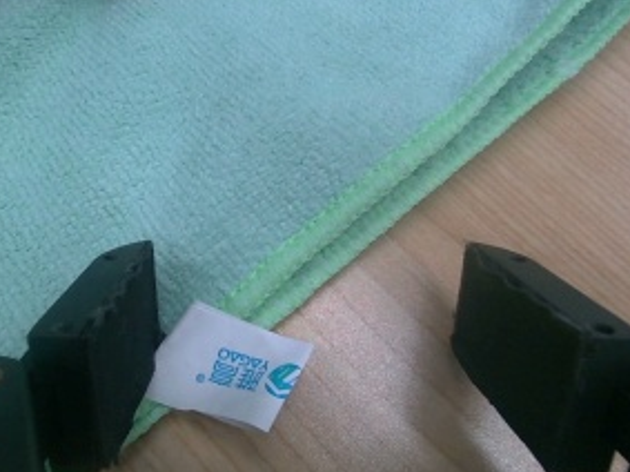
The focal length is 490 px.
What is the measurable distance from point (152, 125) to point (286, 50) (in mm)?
44

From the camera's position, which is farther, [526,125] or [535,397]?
[526,125]

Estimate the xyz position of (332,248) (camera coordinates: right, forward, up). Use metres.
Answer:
(0.004, 0.117, -0.003)

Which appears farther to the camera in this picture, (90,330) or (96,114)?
(96,114)

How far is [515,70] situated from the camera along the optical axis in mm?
137

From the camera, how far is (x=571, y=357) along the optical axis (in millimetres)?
67

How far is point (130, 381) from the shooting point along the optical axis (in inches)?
2.88

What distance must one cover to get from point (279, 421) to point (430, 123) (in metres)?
0.08

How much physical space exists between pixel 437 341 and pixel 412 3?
3.91 inches

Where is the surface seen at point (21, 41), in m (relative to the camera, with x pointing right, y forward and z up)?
(-0.082, 0.128, 0.055)

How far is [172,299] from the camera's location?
0.11 m

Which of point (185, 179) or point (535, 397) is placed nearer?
point (535, 397)

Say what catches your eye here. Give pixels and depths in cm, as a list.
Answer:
- small white label [232, 368]: 9.9 cm

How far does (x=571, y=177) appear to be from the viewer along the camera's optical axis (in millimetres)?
131

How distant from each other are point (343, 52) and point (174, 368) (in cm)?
9.8

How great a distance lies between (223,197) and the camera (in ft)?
0.39

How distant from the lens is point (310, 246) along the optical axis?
0.11 metres

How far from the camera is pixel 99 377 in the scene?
63 mm
